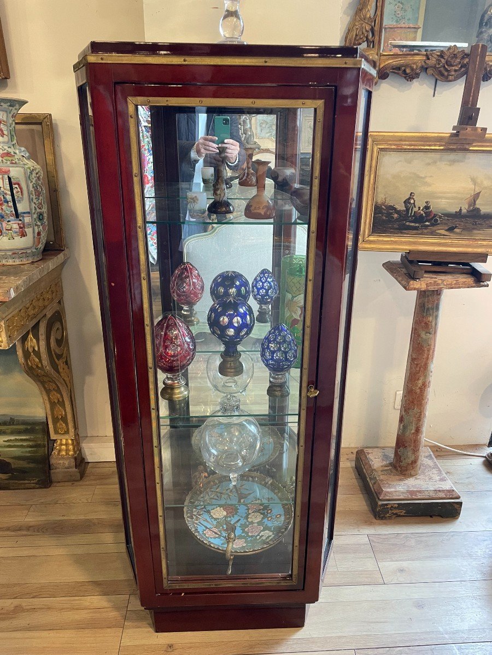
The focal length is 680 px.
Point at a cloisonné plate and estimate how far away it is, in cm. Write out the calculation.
Position in the image: (239, 513)
Edges: (184, 513), (292, 512)
Size in the image = √((292 − 184)² + (513 − 512)²) = 108 px
Actual size ≈ 35.1 cm
Distance = focal length × actual size / size in the image = 680 × 35.1 / 108 = 221.0 cm
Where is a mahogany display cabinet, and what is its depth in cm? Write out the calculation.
Position in the image: (224, 310)
Edges: (220, 46), (232, 628)
Size in the image = √((232 − 220)² + (628 − 46)²) = 582 px
Actual size ≈ 164.3 cm
Distance = focal length × actual size / size in the image = 680 × 164.3 / 582 = 192.0 cm
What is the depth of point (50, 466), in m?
2.882
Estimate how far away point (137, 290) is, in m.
1.813
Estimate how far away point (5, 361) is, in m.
2.730
